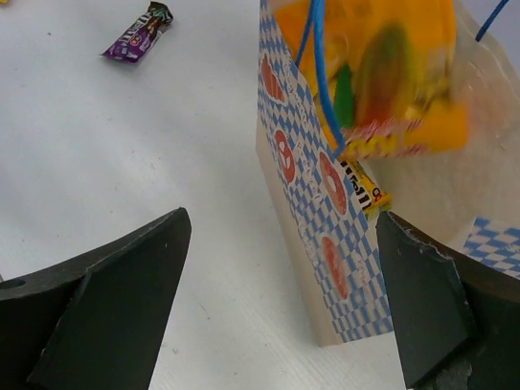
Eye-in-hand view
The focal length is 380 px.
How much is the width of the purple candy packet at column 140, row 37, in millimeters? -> Probably around 44 mm.
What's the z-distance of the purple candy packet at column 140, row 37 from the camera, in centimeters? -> Its depth is about 58.0 cm.
